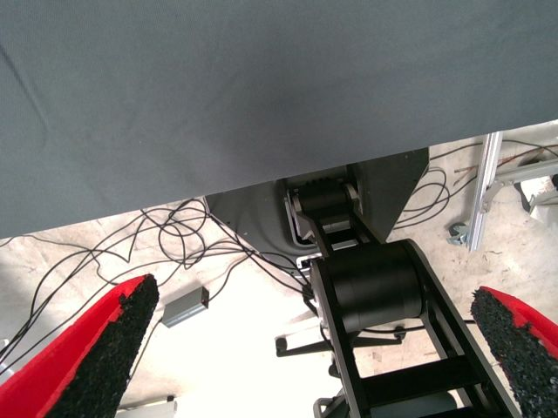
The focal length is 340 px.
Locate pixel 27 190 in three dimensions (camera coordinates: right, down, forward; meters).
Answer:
(-0.163, -0.014, 0.212)

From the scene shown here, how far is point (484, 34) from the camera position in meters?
0.196

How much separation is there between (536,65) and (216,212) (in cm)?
77.4

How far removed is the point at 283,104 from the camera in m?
0.203

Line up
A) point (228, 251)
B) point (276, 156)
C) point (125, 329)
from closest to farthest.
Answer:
point (125, 329) < point (276, 156) < point (228, 251)

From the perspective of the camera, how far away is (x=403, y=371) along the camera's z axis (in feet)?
1.302

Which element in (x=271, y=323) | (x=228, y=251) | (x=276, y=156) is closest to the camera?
(x=276, y=156)

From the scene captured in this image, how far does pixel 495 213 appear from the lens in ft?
4.455

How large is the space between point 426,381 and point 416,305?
0.135m

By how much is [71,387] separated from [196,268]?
53.22 inches

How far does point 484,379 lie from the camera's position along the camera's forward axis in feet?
1.194

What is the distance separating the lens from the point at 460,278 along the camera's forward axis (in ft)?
5.075

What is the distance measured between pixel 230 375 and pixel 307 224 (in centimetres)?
131.8

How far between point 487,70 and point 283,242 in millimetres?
785

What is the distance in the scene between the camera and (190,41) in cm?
17.9

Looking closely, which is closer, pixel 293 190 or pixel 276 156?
pixel 276 156

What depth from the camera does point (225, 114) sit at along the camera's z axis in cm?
20.2

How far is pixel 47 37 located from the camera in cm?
17.0

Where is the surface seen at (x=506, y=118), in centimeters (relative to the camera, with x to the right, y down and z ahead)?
(15.0, -6.4, 22.8)

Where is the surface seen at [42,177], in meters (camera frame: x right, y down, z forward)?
(-0.150, -0.022, 0.208)

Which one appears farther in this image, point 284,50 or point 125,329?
point 284,50

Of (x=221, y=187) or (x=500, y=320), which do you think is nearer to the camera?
(x=500, y=320)

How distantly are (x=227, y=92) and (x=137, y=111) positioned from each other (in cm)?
5.4
